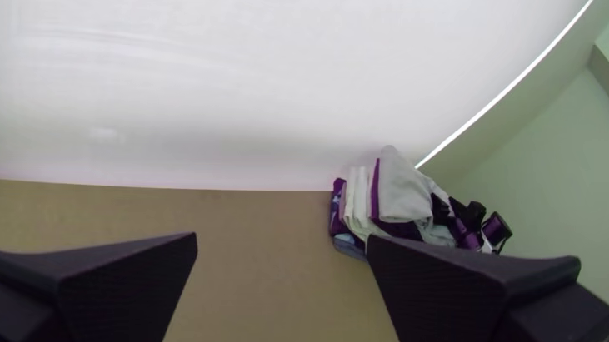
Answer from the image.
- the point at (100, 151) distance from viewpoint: 44.2 centimetres
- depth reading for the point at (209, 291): 43.4 centimetres
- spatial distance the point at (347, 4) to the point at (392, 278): 41.7 centimetres
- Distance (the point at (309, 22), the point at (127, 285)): 42.7 centimetres
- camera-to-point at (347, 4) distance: 38.6 centimetres
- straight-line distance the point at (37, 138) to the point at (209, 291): 41.6 centimetres
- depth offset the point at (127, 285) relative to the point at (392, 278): -3.3 centimetres
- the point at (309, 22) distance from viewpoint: 39.5 centimetres
